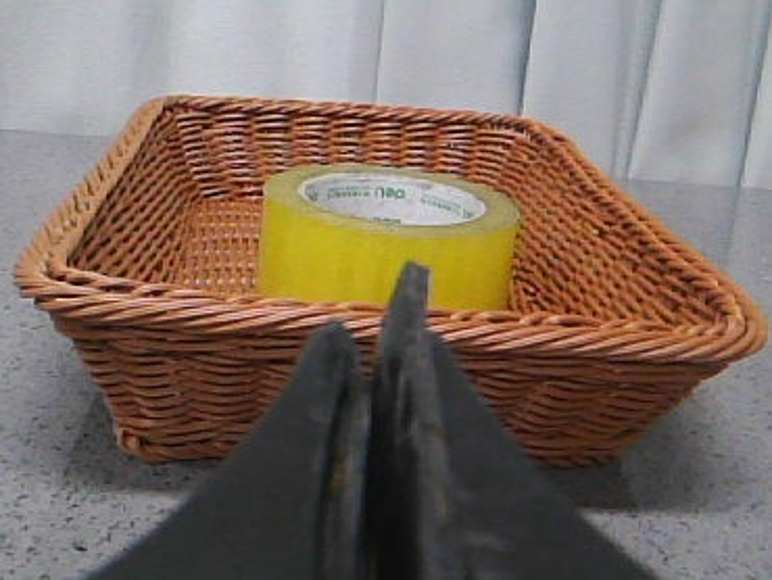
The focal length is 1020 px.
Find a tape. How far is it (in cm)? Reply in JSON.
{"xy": [391, 234], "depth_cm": 39.0}
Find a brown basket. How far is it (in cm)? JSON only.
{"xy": [134, 320], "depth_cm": 29.3}
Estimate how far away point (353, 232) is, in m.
0.392
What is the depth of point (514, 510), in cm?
7.8
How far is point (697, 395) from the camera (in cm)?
43.2
